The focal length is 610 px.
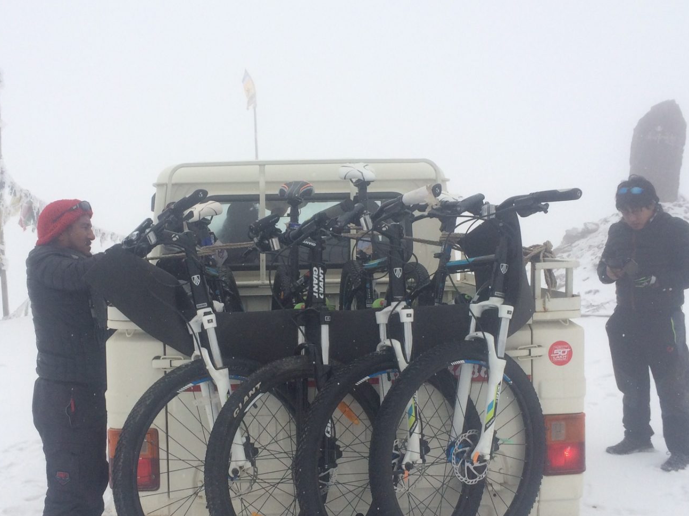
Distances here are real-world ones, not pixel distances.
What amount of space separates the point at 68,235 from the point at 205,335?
43.5 inches

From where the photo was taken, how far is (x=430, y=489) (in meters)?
2.63

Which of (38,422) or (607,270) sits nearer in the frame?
(38,422)

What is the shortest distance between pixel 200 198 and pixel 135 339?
66 cm

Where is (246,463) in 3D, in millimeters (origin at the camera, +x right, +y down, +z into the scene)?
(-385, 804, 2328)

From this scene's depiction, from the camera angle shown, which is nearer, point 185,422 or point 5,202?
point 185,422

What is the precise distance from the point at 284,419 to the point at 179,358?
0.51m

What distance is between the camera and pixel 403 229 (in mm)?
2693

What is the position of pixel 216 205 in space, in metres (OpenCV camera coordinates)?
(-0.55, -0.23, 2.60)

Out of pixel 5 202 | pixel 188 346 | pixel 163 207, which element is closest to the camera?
pixel 188 346

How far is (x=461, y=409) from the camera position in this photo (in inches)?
99.8

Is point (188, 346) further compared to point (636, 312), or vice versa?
point (636, 312)

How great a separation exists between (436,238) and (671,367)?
1.97 m

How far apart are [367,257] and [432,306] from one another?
2.45ft

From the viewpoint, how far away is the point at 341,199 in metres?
4.89

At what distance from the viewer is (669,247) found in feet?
15.8

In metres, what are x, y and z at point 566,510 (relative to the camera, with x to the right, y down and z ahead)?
(0.99, 1.13, 2.76)

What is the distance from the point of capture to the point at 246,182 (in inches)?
183

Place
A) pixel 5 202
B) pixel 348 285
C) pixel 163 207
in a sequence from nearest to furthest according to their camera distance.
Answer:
pixel 348 285 → pixel 163 207 → pixel 5 202

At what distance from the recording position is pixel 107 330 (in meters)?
2.93

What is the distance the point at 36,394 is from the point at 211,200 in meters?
2.42

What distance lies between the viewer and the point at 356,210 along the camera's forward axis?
8.56 ft

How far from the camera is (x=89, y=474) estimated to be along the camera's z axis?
2847mm
